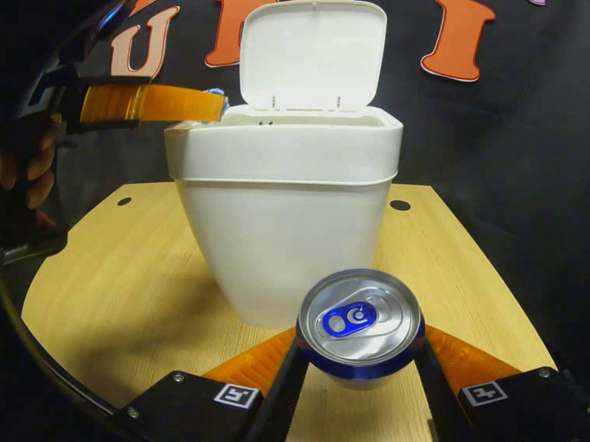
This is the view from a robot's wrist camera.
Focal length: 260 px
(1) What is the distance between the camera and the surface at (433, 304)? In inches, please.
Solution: 12.8 in.
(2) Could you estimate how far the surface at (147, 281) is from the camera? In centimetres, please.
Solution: 42.0 cm.
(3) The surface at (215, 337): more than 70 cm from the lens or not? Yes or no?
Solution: No.
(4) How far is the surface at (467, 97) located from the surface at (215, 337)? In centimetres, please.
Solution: 77.2 cm.
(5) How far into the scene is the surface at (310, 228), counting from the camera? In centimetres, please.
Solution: 21.2 cm.
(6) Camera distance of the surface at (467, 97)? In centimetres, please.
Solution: 43.5 cm.
